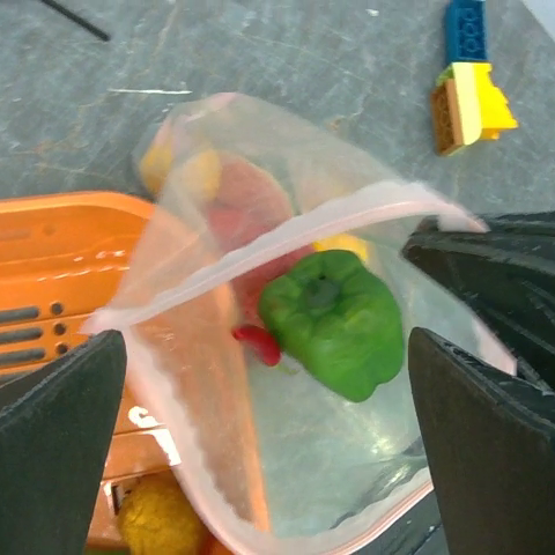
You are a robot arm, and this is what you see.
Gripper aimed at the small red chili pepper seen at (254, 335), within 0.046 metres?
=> no
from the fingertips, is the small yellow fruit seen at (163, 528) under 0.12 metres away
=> no
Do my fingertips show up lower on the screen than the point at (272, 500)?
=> no
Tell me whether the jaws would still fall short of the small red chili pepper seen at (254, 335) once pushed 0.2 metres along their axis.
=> no
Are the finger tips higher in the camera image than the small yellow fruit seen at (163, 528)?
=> yes
